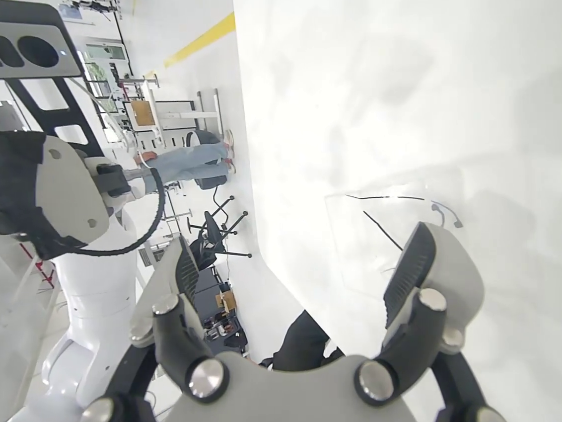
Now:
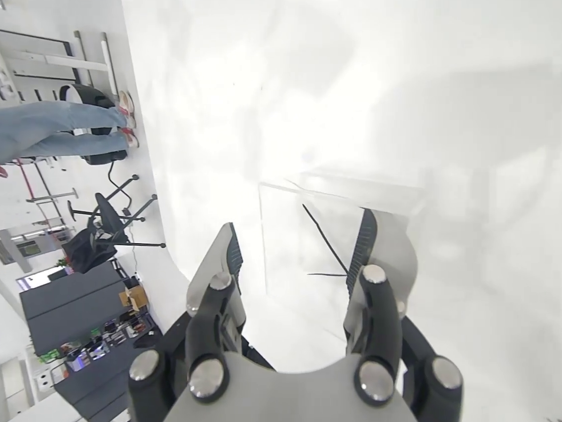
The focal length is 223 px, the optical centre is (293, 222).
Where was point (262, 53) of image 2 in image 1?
[342, 80]
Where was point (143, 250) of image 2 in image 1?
[235, 259]
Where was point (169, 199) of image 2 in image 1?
[263, 206]
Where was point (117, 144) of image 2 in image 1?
[221, 171]
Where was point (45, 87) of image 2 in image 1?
[178, 135]
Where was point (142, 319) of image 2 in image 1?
[231, 321]
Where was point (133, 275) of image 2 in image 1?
[226, 280]
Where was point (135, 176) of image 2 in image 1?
[232, 197]
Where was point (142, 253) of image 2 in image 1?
[233, 262]
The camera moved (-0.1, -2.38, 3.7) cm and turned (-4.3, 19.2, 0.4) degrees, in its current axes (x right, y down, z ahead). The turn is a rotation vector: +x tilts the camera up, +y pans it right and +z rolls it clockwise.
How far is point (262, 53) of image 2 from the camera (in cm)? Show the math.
Match in image 1: (342, 80)
Lens distortion: small
With the camera's turn undone = (342, 80) rotated by (4.3, -19.2, -0.4) degrees = (266, 58)
Parallax in y = 58 − 53 = 5 px, too small to triangulate
Depth by eye ≈ 15.6 cm
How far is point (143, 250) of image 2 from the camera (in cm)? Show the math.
Match in image 1: (235, 259)
Lens distortion: small
With the camera's turn undone = (235, 259) rotated by (4.3, -19.2, -0.4) degrees = (145, 247)
Parallax in y = 247 − 250 = -3 px, too small to triangulate
Depth by eye ≈ 319.3 cm
